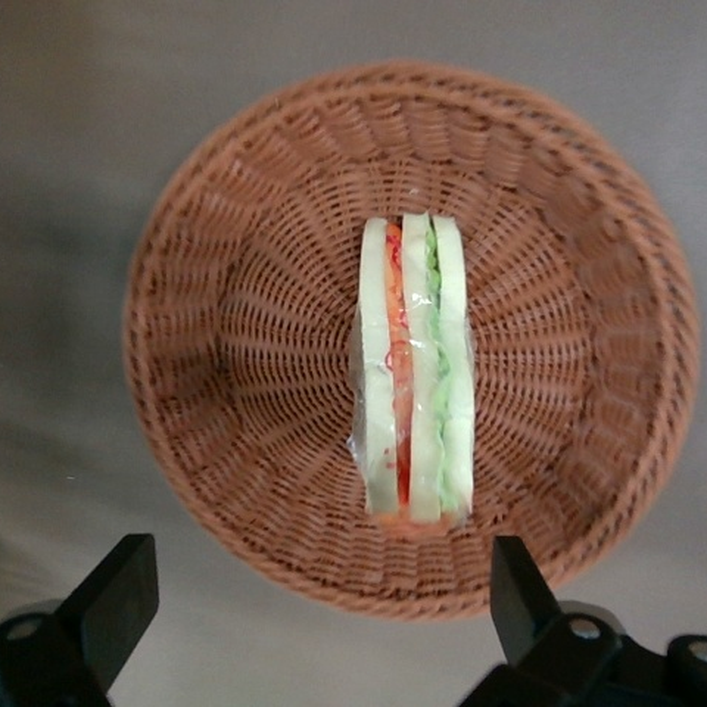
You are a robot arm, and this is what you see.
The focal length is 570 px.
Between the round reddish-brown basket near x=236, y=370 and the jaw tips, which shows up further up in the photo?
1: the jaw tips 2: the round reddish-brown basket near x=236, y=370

2

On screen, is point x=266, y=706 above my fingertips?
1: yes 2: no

2

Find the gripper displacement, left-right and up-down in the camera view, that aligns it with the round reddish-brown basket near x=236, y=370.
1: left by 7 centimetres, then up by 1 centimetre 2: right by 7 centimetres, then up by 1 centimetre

1

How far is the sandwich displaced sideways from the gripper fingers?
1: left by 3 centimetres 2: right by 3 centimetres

2

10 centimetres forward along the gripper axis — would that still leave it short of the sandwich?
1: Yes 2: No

2

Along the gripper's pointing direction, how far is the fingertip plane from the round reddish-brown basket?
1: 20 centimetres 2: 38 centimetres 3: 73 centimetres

1

